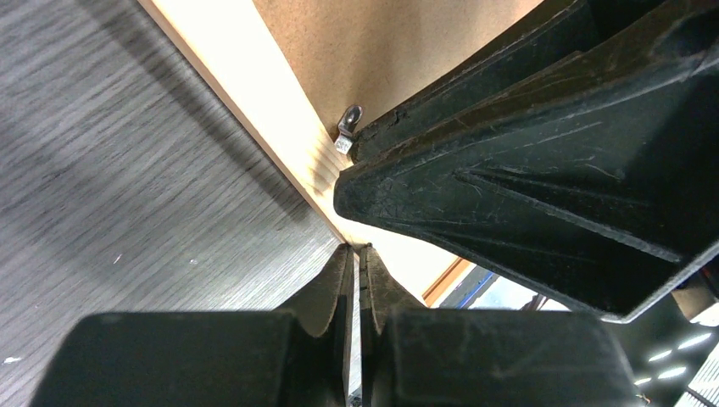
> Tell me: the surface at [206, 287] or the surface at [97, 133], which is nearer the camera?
surface at [97, 133]
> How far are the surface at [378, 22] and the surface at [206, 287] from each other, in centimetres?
10.4
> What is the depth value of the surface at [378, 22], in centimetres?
10.6
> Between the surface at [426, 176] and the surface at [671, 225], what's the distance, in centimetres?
5.3
